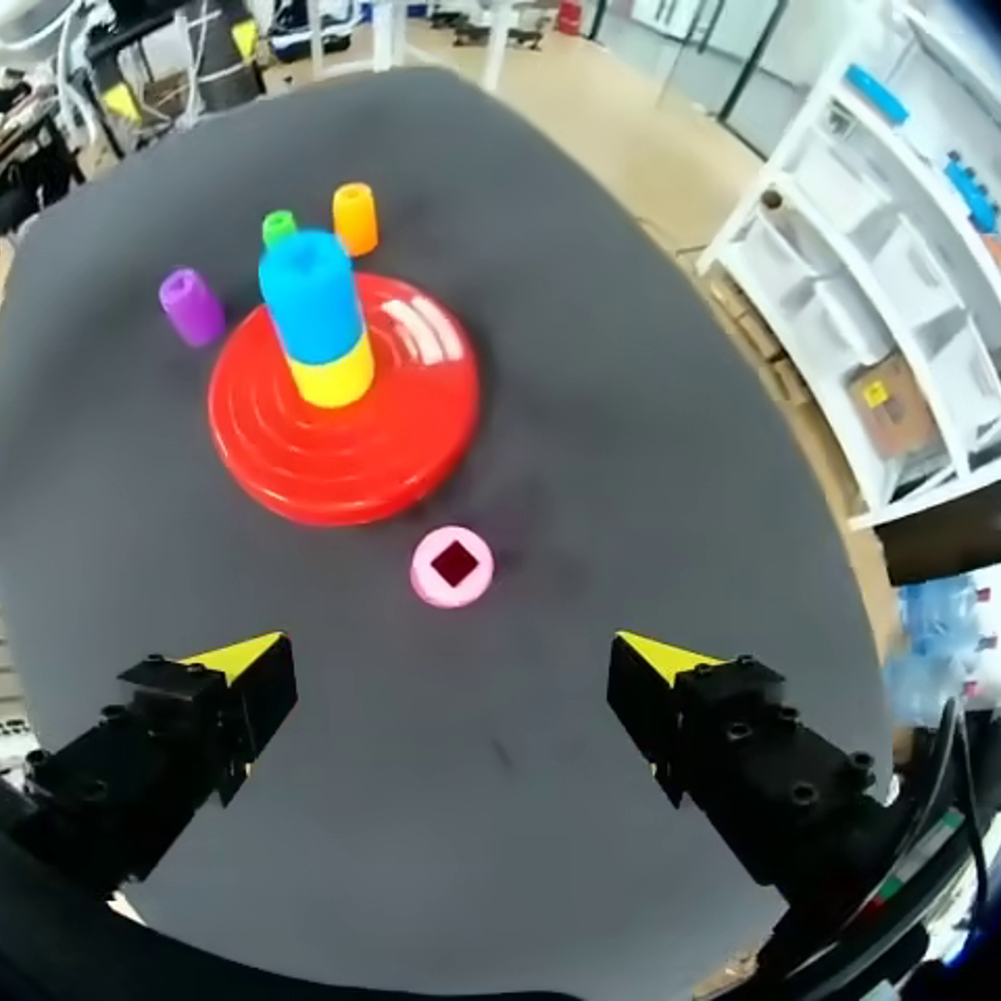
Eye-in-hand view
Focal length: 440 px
### Let's figure out how wide the pink cylinder @ 453,568 is. (in cm) Tell me briefly.
3.6 centimeters or so.

### depth from camera for the green cylinder @ 280,224
(in cm) Tell me briefly.
Roughly 24.7 centimeters from the viewpoint.

### what depth is the orange cylinder @ 355,207 at
(in cm) Tell me briefly.
Roughly 26.1 centimeters.

### which one closer to camera, the pink cylinder @ 453,568 or the purple cylinder @ 188,301? Tell me briefly.
The pink cylinder.

